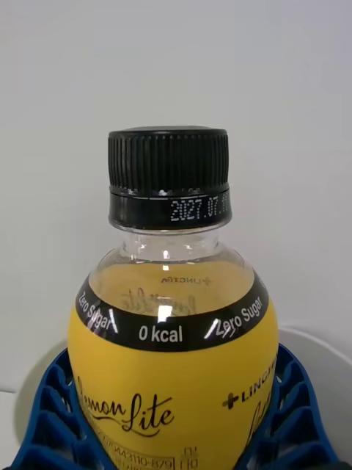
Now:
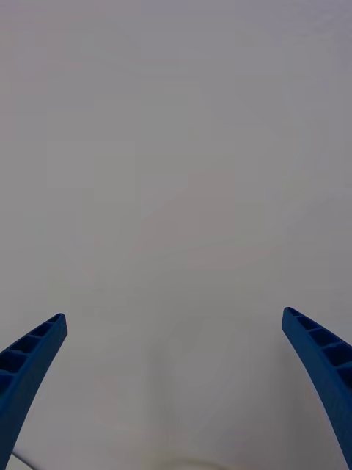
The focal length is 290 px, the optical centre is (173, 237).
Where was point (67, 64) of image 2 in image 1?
out of view
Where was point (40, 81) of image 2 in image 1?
out of view
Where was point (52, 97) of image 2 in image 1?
out of view
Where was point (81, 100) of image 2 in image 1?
out of view
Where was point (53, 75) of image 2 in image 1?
out of view
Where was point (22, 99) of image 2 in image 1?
out of view
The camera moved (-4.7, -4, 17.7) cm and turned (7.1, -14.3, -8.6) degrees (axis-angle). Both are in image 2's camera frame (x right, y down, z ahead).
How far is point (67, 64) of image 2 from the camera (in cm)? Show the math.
In image 1: out of view, so can't triangulate
Depth ≈ 29.8 cm
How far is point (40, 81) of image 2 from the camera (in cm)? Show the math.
In image 1: out of view, so can't triangulate
Depth ≈ 30.5 cm
